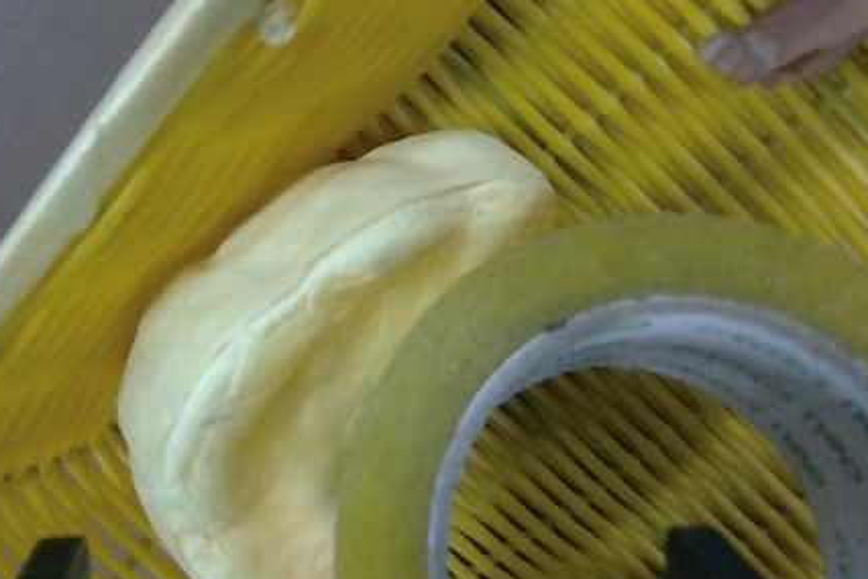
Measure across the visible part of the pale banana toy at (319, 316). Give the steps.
Physical span: about 9.5 cm
Edge pixels: (182, 568), (419, 135)
Span in the image = sqrt((419 - 182)^2 + (568 - 135)^2) = 494 px
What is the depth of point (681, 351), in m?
0.167
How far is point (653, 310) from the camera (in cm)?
14.9
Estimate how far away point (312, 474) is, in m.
0.185
